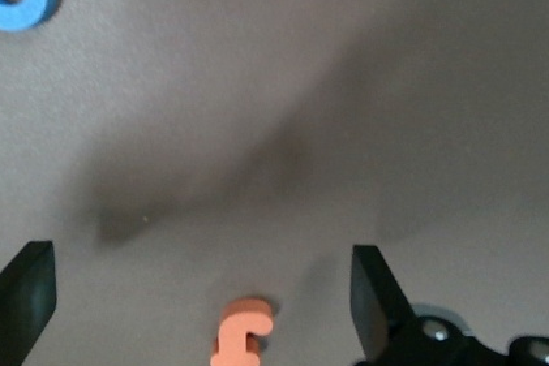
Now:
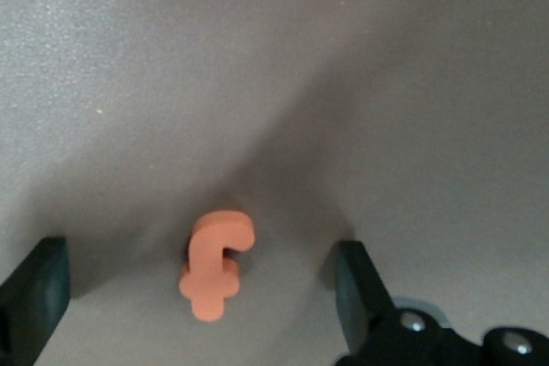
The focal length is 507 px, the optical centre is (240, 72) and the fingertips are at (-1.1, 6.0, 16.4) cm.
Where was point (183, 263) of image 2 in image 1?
[212, 344]
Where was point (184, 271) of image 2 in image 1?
[213, 351]
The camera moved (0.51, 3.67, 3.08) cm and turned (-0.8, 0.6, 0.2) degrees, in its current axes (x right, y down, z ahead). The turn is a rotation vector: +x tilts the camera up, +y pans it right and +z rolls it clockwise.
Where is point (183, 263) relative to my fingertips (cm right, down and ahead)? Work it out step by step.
In image 1: (212, 344)
Lens distortion: small
With the camera's turn undone = (212, 344) rotated by (0.8, -0.6, -0.2) degrees = (208, 335)
Parallax in y = 335 - 263 = 72 px
Pixels from centre = 335 - 72 = 263 px
Depth = (focal length · move down - pixels from centre · move ahead) / parallax = (507 · 3.67 - 263 · 3.08) / 72 = (1860.69 - 810.04) / 72 = 1050.65 / 72 = 14.6 cm
Right of the camera = (x - centre x) · depth / focal length = (183 - 240) · 14.6 / 507 = -1.6 cm
Down from the camera = (y - centre y) · depth / focal length = (263 - 72) · 14.6 / 507 = 5.5 cm
Offset = (right, down, depth) - fingertips = (-1.6, 5.5, 14.6) - (-1.1, 6.0, 16.4) = (-0.5, -0.5, -1.8) cm
Between the fingers? yes
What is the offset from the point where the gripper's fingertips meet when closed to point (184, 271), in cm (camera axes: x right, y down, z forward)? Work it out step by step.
In image 1: (213, 351)
Lens distortion: small
With the camera's turn undone = (213, 351) rotated by (0.8, -0.6, -0.2) degrees = (209, 342)
Parallax in y = 342 - 271 = 71 px
Pixels from centre = 342 - 72 = 270 px
Depth = (focal length · move down - pixels from centre · move ahead) / parallax = (507 · 3.67 - 270 · 3.08) / 71 = (1860.69 - 831.6) / 71 = 1029.09 / 71 = 14.5 cm
Right of the camera = (x - centre x) · depth / focal length = (184 - 240) · 14.5 / 507 = -1.6 cm
Down from the camera = (y - centre y) · depth / focal length = (271 - 72) · 14.5 / 507 = 5.7 cm
Offset = (right, down, depth) - fingertips = (-1.6, 5.7, 14.5) - (-1.1, 6.0, 16.4) = (-0.5, -0.3, -1.9) cm
Between the fingers? yes
